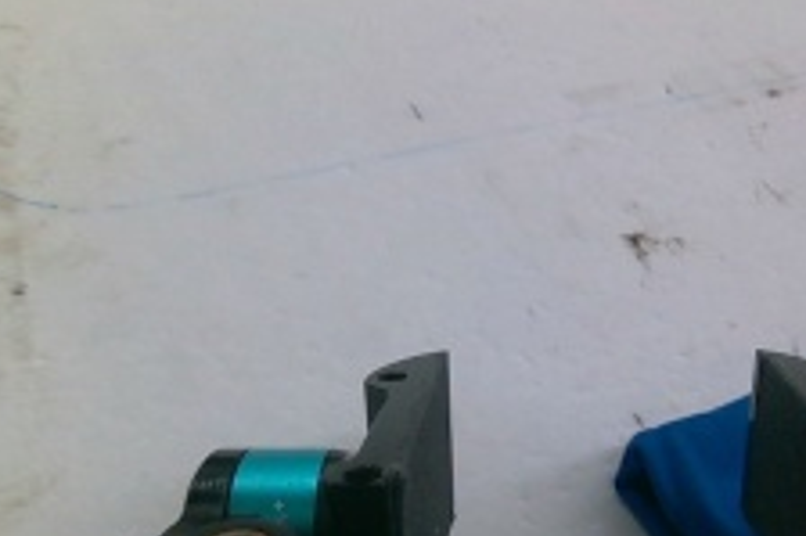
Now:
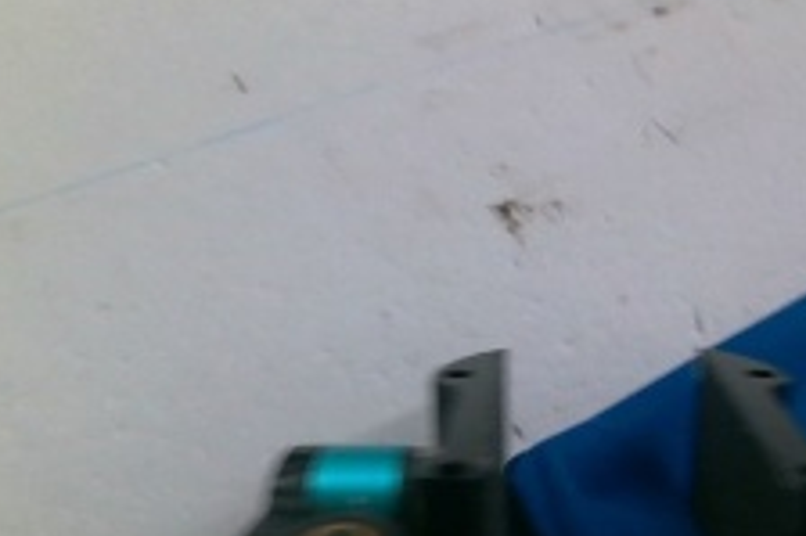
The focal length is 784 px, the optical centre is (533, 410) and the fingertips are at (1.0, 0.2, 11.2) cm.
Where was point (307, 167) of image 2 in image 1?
[470, 185]
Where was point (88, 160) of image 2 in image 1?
[292, 158]
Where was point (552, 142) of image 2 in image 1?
[676, 189]
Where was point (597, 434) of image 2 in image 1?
[714, 424]
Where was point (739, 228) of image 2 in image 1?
out of view
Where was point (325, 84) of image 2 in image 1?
[487, 121]
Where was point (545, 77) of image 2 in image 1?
[672, 136]
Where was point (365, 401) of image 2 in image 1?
[511, 378]
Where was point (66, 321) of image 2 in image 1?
[270, 283]
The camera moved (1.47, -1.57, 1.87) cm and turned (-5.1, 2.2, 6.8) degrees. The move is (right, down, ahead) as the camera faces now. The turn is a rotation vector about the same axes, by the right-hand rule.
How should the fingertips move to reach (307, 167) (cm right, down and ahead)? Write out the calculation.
Match in image 1: (470, 185)
Lens distortion: small
Corrected for the turn = (470, 185) rotated by (5.1, -2.2, -6.8) degrees = (406, 118)
Parallax in x = 406 − 307 = 99 px
Pixels from centre = 406 − 533 = -127 px
Depth = (focal length × move right − pixels from centre × move ahead) / parallax = (784 × 1.47 − (-127) × 1.87) / 99 = (1152.48 − (-237.49)) / 99 = 1389.97 / 99 = 14.0 cm
Right of the camera = (x − centre x) × depth / focal length = (307 − 533) × 14.0 / 784 = -4.0 cm
Down from the camera = (y − centre y) × depth / focal length = (167 − 410) × 14.0 / 784 = -4.3 cm
Offset = (right, down, depth) − fingertips = (-4.0, -4.3, 14.0) − (1.0, 0.2, 11.2) = (-5.0, -4.5, 2.8) cm
Is that point where the fingertips would close? no
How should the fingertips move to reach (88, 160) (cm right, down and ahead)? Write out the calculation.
Match in image 1: (292, 158)
Lens distortion: small
Corrected for the turn = (292, 158) rotated by (5.1, -2.2, -6.8) degrees = (216, 109)
Parallax in x = 216 − 88 = 128 px
Pixels from centre = 216 − 533 = -317 px
Depth = (focal length × move right − pixels from centre × move ahead) / parallax = (784 × 1.47 − (-317) × 1.87) / 128 = (1152.48 − (-592.79)) / 128 = 1745.27 / 128 = 13.6 cm
Right of the camera = (x − centre x) × depth / focal length = (88 − 533) × 13.6 / 784 = -7.7 cm
Down from the camera = (y − centre y) × depth / focal length = (160 − 410) × 13.6 / 784 = -4.3 cm
Offset = (right, down, depth) − fingertips = (-7.7, -4.3, 13.6) − (1.0, 0.2, 11.2) = (-8.7, -4.5, 2.4) cm
Is that point where the fingertips would close? no
